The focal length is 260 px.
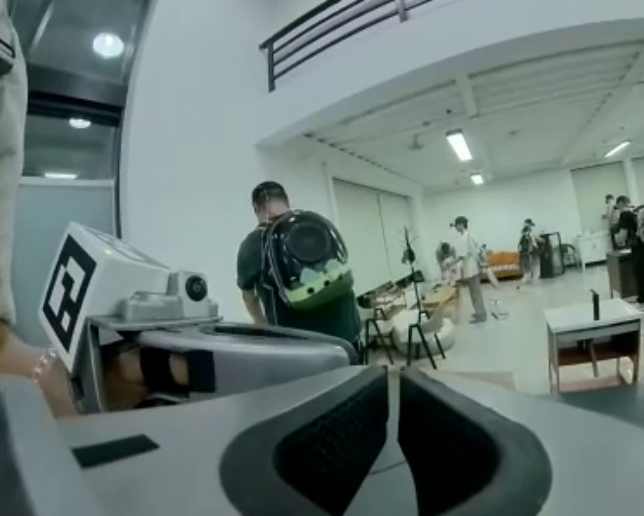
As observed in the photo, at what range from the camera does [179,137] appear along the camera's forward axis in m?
2.082

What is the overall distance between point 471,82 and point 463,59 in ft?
2.716

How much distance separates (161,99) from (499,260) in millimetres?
6570

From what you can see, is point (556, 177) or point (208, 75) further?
point (556, 177)

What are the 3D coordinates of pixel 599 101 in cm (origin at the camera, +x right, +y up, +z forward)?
(353.4, 209.8, 186.5)

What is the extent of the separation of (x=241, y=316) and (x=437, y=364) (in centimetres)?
221.4

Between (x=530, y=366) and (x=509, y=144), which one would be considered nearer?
(x=530, y=366)

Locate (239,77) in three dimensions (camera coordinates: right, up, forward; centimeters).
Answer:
(-97.5, 189.7, 252.2)

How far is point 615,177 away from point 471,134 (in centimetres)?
436.4

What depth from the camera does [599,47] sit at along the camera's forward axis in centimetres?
104.5

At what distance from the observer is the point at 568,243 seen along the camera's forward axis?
13.824 ft

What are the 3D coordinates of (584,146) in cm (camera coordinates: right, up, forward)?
(524.0, 230.0, 337.9)

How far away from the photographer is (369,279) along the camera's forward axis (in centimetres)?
464.7

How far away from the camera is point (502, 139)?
339.1 centimetres

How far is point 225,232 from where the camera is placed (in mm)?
2418

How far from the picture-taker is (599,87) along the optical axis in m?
1.587

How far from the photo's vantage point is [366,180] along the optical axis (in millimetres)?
4477

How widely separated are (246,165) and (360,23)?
1.793m

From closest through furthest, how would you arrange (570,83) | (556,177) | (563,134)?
1. (570,83)
2. (563,134)
3. (556,177)

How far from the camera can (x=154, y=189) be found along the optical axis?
6.425ft

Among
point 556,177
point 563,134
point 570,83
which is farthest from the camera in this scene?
point 556,177

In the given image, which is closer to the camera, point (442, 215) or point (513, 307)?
point (513, 307)

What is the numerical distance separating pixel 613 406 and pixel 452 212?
5.478 m
